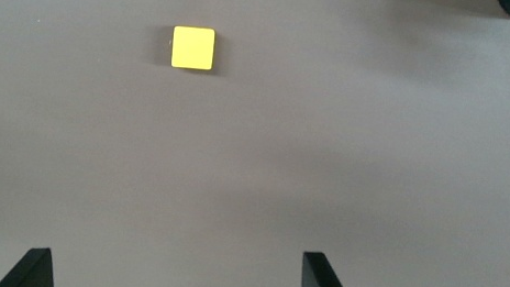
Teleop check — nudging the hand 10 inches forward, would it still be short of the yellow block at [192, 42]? Yep
